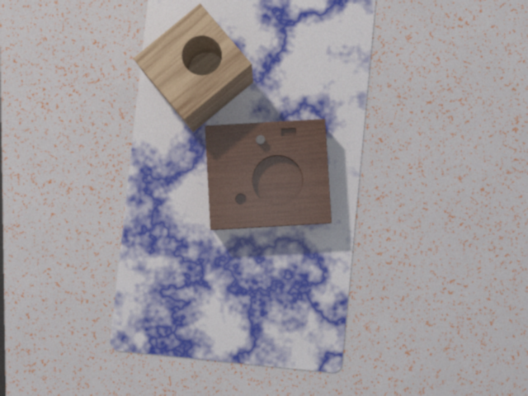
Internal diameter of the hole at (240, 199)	11 mm
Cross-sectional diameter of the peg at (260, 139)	8 mm
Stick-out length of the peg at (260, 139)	9 mm
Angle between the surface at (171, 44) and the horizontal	0°
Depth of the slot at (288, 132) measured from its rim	5 mm
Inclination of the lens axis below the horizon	87°
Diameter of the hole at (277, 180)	48 mm
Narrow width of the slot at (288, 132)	7 mm
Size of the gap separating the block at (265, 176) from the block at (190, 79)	8 mm
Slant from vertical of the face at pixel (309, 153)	90°
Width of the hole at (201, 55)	36 mm
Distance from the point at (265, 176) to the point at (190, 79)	117 mm
